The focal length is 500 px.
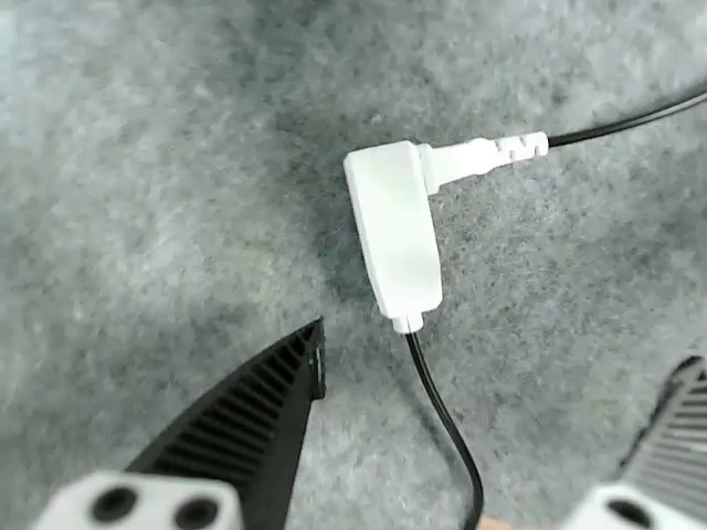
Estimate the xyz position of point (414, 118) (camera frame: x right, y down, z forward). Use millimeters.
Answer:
(20, -47, 159)

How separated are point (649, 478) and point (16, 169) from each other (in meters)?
0.201

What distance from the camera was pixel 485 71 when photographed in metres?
0.154

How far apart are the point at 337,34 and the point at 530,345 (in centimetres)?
11.8

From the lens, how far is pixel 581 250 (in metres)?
0.161

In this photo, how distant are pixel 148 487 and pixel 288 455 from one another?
0.036 m

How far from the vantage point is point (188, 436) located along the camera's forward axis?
3.45 inches

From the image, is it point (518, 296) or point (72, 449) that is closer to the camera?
point (518, 296)

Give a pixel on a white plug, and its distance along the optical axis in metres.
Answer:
(486, 155), 0.155 metres

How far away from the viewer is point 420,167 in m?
0.145

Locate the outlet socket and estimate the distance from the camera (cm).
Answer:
(394, 236), 14.5 cm

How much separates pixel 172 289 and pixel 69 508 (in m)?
0.113

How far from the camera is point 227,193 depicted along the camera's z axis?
167mm

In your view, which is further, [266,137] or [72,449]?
[72,449]

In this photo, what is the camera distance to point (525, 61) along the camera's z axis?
15.2 cm

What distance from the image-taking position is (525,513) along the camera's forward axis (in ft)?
0.584

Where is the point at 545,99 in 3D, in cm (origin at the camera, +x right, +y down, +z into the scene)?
(5.9, -5.1, 15.4)

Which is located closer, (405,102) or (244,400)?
(244,400)

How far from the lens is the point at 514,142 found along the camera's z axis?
156 mm
